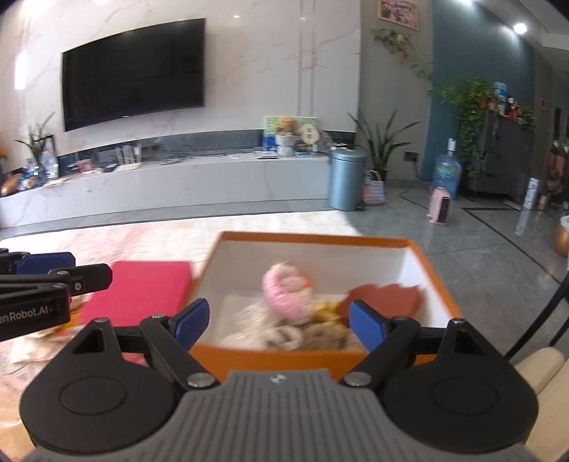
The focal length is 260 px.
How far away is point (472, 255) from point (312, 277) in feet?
4.667

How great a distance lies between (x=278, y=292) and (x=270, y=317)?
35mm

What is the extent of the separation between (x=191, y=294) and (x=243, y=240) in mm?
139

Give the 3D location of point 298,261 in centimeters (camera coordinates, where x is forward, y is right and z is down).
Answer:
(40.2, 2.5, 3.2)

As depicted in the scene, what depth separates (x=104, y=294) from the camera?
248 mm

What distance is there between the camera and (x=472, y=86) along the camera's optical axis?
174.3cm

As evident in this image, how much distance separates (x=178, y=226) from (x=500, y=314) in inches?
52.73

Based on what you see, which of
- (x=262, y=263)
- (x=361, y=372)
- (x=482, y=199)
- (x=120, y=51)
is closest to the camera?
(x=361, y=372)

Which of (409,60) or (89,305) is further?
(409,60)

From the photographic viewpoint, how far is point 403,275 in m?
0.396

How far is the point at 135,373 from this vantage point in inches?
2.11

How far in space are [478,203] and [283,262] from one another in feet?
8.763

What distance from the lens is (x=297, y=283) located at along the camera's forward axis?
353mm

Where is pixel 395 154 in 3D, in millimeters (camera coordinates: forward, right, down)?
(2164, 1032, -776)

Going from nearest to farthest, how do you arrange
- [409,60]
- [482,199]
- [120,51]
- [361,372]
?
[361,372]
[120,51]
[409,60]
[482,199]

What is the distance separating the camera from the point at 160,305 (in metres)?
0.244

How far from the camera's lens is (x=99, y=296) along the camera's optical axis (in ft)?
0.800

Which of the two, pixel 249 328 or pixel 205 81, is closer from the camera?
pixel 249 328

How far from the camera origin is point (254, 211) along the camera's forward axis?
1.768 meters

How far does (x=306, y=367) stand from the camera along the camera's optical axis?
209 millimetres

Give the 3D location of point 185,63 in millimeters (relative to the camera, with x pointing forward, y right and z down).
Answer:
(1454, -660, -1217)

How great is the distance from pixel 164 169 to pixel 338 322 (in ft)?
5.541

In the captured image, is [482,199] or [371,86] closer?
[371,86]
